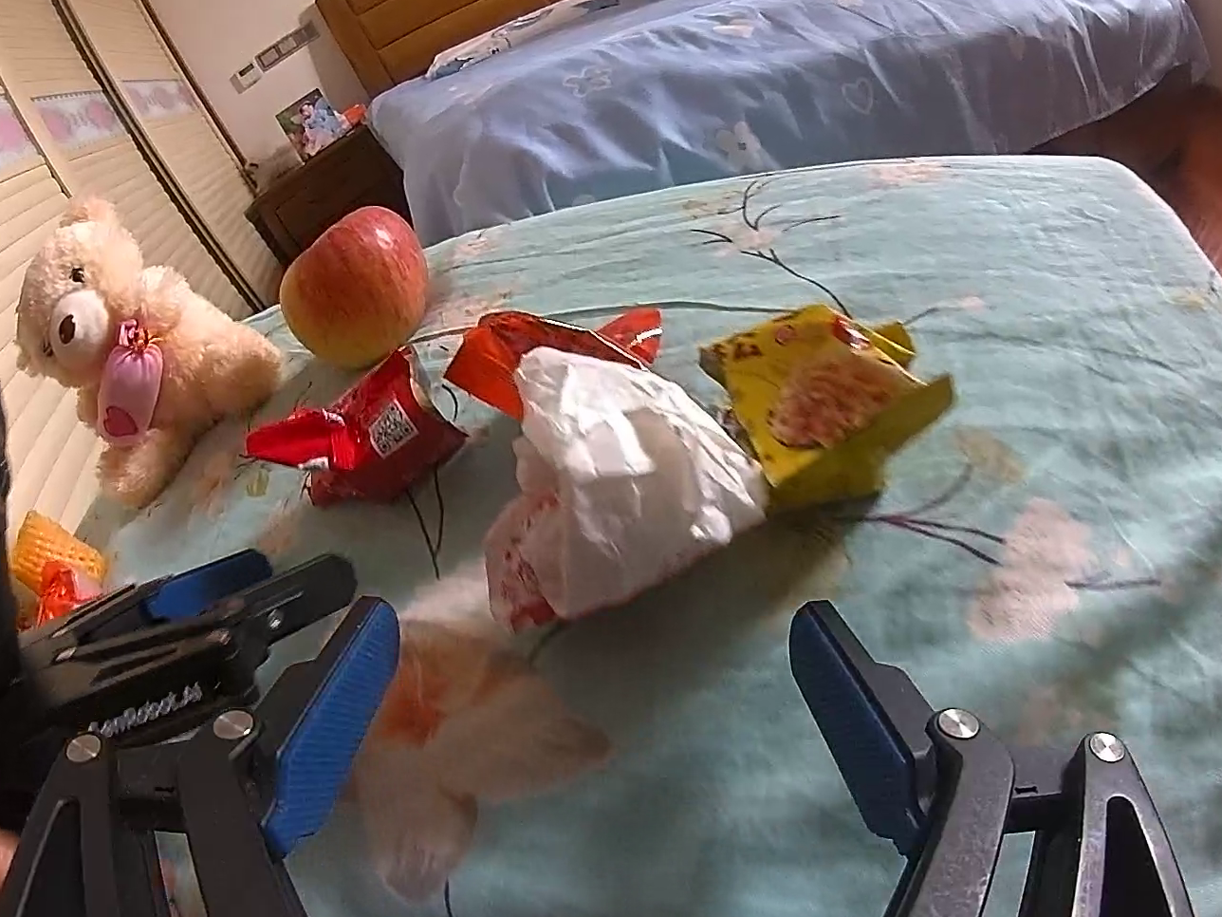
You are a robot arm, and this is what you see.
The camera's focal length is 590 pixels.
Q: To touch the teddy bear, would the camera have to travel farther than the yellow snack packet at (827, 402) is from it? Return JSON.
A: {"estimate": "yes"}
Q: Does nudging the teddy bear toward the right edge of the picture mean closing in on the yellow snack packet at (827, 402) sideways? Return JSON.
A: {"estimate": "yes"}
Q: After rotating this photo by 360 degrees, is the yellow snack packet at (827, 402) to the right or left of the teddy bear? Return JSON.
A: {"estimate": "right"}
